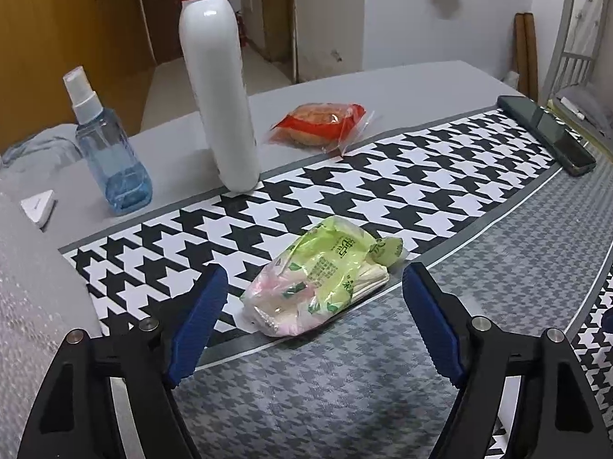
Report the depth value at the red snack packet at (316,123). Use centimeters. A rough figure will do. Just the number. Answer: 25
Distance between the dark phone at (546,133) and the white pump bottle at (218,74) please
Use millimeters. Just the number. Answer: 366
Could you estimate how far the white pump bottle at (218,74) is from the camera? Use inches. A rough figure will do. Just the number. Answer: 6
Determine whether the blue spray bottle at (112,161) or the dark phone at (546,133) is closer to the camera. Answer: blue spray bottle
